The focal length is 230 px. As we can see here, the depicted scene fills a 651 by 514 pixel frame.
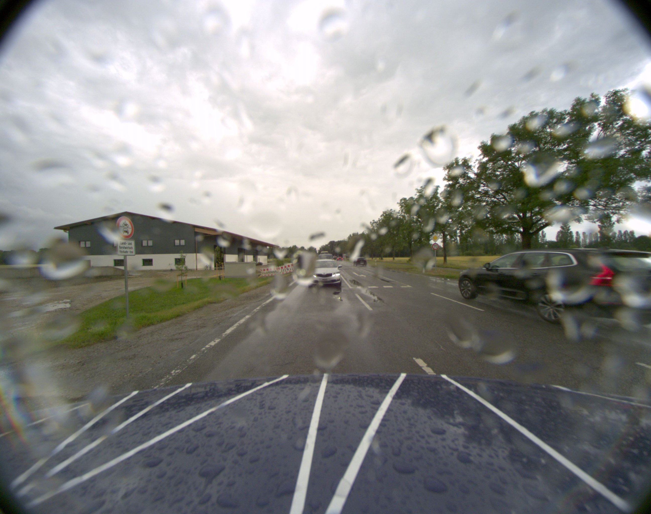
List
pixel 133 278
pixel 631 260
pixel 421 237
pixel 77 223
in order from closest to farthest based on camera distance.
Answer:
pixel 631 260
pixel 133 278
pixel 421 237
pixel 77 223

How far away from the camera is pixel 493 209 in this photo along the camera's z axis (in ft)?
67.0

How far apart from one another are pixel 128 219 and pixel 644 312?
182ft

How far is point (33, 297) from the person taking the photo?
47.2 feet

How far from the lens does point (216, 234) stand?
41.8 meters

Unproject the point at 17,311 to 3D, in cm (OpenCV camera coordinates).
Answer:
(-1414, 236, 1046)

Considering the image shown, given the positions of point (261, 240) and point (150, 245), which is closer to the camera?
point (150, 245)

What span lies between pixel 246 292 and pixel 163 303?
3.92 m

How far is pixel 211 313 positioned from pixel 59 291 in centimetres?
1796

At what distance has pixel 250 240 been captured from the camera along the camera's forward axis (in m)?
69.2

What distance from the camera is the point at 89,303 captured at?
1210cm

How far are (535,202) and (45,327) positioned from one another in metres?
24.7

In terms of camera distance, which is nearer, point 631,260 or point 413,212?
point 631,260

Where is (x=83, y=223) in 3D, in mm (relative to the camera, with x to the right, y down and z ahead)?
(-42928, -6371, 40375)

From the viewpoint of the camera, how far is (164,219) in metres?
41.1

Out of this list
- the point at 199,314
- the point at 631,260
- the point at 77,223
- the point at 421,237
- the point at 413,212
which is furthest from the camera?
the point at 77,223

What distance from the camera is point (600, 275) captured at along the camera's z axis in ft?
14.3

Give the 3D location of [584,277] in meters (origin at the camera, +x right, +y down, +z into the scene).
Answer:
(4.81, 0.34, 4.27)

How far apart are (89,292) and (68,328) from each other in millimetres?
12137

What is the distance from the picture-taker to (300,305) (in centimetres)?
787

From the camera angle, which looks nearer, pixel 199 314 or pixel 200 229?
pixel 199 314

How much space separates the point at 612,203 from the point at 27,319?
30.7 m

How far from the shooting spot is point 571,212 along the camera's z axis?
1358cm
